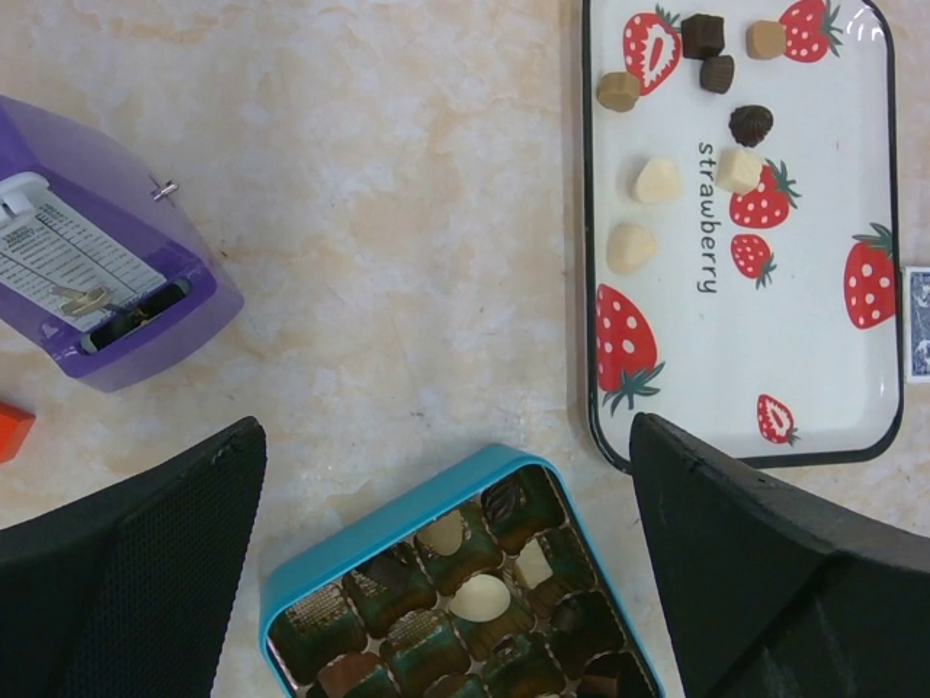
The gripper's remaining advance to be level with the teal box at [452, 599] is 5 centimeters.
Measured from the fingertips, the tray at [756, 362] is 38 centimeters away.
